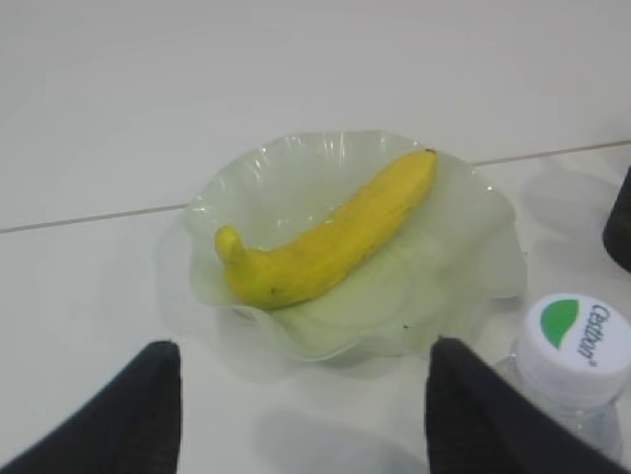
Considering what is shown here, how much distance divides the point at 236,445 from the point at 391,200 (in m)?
0.190

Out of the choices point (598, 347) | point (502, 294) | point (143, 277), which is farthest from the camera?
point (143, 277)

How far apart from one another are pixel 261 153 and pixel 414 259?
5.38 inches

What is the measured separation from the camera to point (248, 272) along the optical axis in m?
0.369

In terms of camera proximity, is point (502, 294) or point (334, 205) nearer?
point (502, 294)

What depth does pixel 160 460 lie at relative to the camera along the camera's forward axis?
104 mm

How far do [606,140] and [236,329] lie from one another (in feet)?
1.249

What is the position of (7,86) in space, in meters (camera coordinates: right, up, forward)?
(-0.320, 0.156, 0.642)

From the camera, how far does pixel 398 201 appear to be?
438mm

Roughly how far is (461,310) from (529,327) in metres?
0.213

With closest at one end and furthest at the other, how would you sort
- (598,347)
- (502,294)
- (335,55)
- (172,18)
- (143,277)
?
(598,347) → (502,294) → (143,277) → (335,55) → (172,18)

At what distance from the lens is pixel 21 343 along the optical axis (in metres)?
0.403

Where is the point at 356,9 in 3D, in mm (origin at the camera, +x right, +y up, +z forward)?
(51, 284, 783)

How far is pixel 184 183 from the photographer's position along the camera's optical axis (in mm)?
527

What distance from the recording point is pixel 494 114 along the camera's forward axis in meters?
0.606

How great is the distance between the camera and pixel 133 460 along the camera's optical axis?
0.293ft

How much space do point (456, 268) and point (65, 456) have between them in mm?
378

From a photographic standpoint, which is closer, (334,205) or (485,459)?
(485,459)

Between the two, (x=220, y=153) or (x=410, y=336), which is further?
(x=220, y=153)

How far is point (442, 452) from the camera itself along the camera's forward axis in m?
0.111

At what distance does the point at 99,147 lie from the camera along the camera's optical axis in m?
0.563

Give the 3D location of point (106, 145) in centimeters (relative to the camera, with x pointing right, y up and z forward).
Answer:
(-19.0, 8.3, 56.6)

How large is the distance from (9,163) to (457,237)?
387mm
